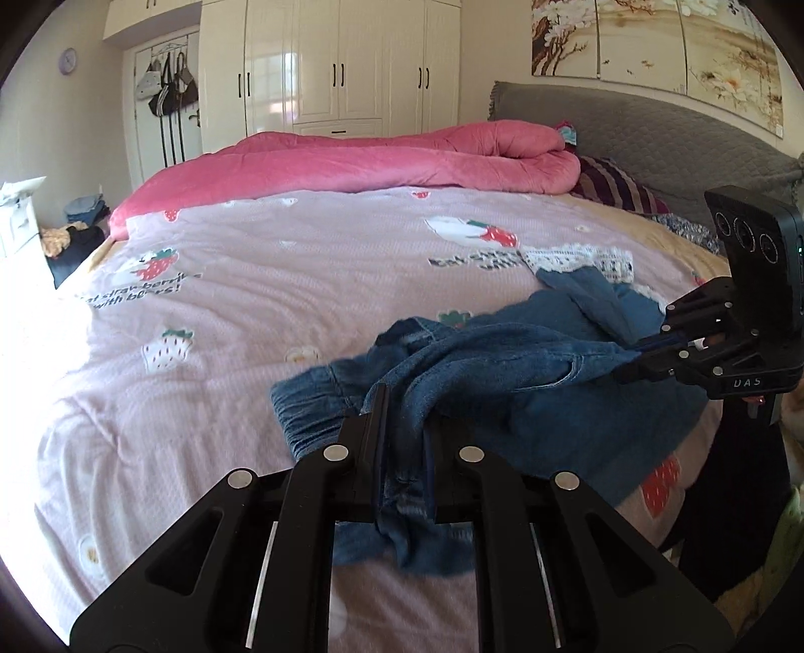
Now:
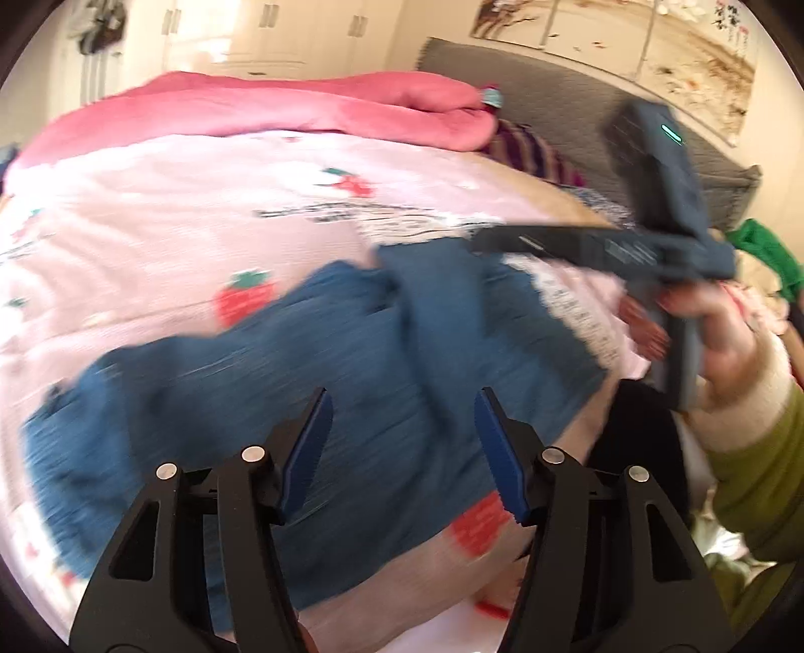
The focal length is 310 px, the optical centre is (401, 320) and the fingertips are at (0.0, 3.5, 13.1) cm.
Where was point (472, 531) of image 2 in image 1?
[655, 490]
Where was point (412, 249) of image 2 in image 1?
[581, 277]
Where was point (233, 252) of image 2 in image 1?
[426, 296]
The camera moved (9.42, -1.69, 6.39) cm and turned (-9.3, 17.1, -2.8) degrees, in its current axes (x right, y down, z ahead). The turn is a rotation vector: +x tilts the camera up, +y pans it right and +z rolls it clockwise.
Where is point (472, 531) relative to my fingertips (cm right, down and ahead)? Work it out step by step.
Match in image 1: (655, 490)
Lens distortion: too large to triangulate
Depth by eye ≈ 15.8 cm
Right of the camera ≈ 4.4 cm
Down from the camera ≈ 13.3 cm
From the fingertips = (right, down, depth) - fingertips = (4.4, 13.3, 15.8) - (0.0, 3.5, 13.1) = (4.4, 9.8, 2.7) cm
Between the fingers? no
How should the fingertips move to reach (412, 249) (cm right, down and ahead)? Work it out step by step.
Match in image 1: (581, 277)
Lens distortion: too large to triangulate
Depth by eye ≈ 28.1 cm
Right of the camera ≈ 1.0 cm
Down from the camera ≈ -6.6 cm
From the fingertips = (right, down, depth) - fingertips = (1.0, -6.6, 28.1) - (0.0, 3.5, 13.1) = (1.0, -10.1, 15.0) cm
Between the fingers? no
